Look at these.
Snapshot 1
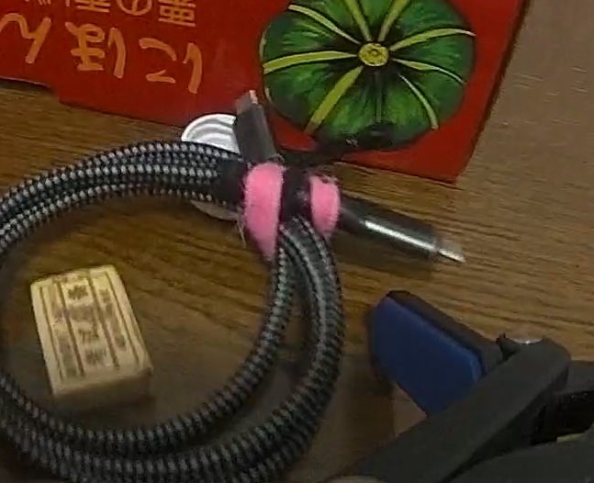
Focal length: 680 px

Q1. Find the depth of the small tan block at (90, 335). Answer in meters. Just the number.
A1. 0.143

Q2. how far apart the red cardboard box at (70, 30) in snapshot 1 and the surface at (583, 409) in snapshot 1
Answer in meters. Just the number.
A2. 0.167

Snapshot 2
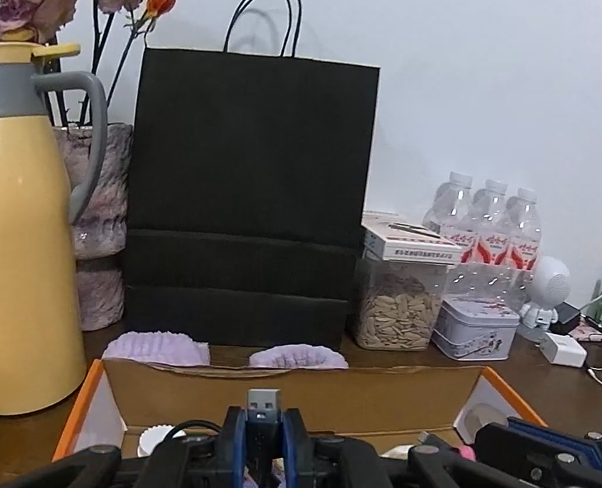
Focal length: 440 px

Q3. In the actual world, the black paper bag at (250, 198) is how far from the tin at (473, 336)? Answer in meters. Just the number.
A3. 0.318

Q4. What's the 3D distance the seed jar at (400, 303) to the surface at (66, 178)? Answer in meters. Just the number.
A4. 0.380

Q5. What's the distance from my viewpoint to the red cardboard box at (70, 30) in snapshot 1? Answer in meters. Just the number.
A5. 0.186

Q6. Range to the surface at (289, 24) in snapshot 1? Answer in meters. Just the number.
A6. 0.176

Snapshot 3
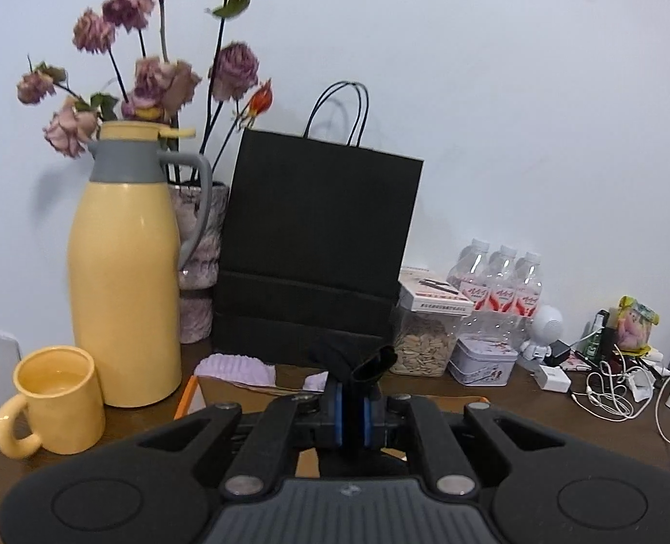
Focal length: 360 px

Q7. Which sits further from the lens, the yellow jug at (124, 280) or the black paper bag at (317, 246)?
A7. black paper bag

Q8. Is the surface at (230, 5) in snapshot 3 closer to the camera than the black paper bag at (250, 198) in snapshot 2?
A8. Yes.

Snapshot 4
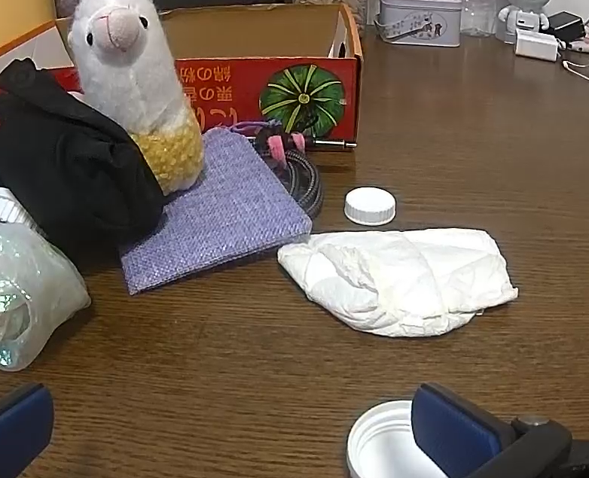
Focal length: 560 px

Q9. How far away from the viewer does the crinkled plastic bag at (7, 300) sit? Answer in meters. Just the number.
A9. 0.198

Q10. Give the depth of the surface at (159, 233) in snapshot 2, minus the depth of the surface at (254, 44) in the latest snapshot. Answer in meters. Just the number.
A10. -0.124

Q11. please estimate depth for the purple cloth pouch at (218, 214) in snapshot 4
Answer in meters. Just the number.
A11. 0.294

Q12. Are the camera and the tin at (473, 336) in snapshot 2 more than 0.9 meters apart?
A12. No.

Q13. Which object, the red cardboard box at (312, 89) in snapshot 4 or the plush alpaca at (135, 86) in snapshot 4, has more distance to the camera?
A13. red cardboard box

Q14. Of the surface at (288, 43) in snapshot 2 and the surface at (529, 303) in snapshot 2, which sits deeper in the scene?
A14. surface at (529, 303) in snapshot 2

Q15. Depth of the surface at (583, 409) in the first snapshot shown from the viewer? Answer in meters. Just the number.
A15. 0.090

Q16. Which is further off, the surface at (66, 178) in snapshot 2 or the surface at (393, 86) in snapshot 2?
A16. surface at (393, 86) in snapshot 2

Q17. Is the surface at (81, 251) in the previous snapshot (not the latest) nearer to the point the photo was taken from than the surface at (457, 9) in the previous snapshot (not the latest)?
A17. Yes.

